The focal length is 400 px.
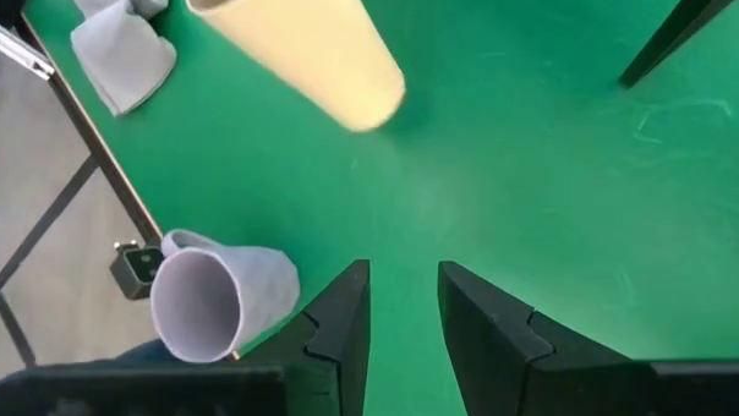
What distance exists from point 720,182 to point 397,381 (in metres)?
0.287

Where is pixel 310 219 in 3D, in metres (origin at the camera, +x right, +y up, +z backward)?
(-0.056, -0.011, -0.378)

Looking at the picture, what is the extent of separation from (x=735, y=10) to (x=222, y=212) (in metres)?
0.452

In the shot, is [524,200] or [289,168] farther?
[289,168]

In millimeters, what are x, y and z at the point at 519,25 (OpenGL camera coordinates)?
(120, 146, -313)

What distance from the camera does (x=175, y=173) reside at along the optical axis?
438 mm

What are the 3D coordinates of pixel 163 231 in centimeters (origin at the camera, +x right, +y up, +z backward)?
(-22.8, -2.6, -44.3)

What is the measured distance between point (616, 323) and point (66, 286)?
225.1 cm

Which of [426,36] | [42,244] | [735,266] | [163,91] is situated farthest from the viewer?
[42,244]

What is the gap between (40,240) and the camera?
1.925m

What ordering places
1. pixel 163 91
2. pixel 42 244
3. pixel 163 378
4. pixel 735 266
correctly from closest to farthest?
pixel 163 378 < pixel 735 266 < pixel 163 91 < pixel 42 244

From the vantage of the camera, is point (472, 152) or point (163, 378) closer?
point (163, 378)

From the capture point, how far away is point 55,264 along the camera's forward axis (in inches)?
74.21

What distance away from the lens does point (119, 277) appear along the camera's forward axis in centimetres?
39.4

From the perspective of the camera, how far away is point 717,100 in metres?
0.267

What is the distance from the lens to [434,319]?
1.097 feet

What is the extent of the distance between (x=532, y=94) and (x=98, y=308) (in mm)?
2060

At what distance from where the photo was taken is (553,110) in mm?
304

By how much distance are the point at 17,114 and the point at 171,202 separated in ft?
7.276

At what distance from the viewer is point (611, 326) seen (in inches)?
11.33

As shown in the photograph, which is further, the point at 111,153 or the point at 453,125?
the point at 111,153

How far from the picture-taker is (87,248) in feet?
5.943

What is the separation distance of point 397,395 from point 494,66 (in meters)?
0.291
